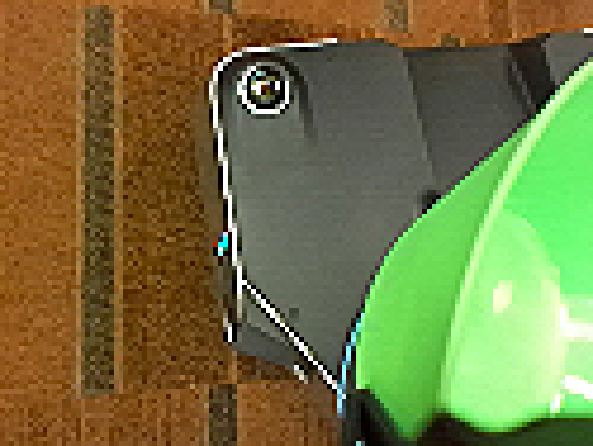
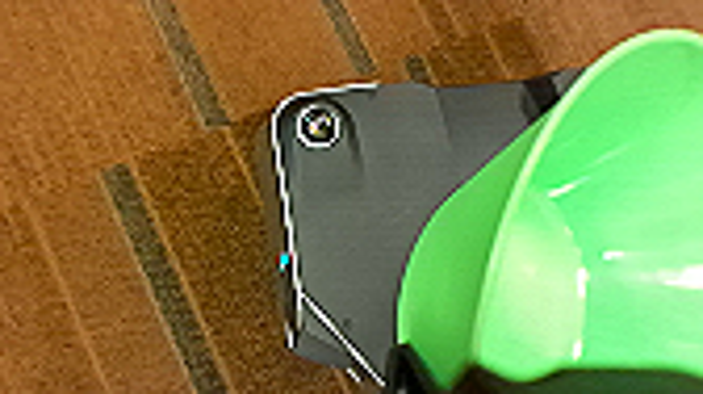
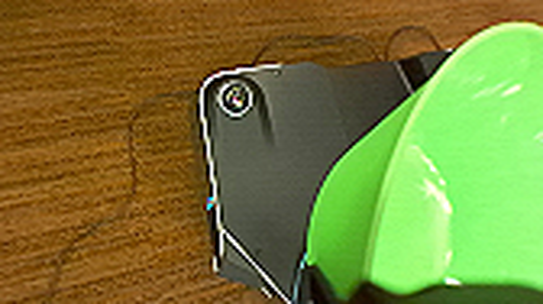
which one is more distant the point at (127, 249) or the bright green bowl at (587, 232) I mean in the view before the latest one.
point at (127, 249)

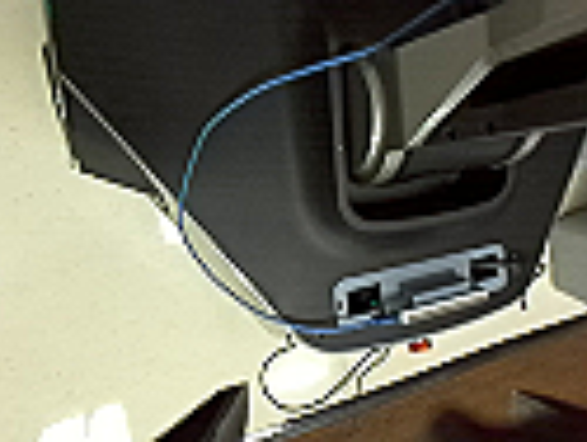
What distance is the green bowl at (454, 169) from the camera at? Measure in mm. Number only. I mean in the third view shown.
171

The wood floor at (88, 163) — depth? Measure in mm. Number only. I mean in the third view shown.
662

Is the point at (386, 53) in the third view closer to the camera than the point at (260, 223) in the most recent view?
no

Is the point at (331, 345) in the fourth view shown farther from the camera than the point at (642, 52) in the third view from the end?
yes

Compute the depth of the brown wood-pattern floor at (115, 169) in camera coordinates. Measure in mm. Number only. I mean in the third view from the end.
688

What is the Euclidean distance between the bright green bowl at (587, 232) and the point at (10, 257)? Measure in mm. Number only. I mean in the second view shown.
827

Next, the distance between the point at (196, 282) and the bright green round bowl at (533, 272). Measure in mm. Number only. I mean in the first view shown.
599

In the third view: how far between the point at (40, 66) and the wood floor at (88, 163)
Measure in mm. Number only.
276

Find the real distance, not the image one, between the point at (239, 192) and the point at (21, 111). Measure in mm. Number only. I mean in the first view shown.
459

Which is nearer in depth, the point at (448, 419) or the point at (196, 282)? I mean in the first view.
point at (448, 419)

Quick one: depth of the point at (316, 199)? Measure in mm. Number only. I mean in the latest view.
411

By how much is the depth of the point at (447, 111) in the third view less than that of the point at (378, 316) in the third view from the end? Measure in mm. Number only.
288

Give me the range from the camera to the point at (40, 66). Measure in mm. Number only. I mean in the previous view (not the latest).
705

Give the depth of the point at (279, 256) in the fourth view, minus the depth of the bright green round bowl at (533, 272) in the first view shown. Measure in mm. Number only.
243

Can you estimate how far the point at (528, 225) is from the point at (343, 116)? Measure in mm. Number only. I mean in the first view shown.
335

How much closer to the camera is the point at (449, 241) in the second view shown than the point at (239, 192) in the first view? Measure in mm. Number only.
289

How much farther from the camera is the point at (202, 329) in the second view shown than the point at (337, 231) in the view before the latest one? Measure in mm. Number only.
542

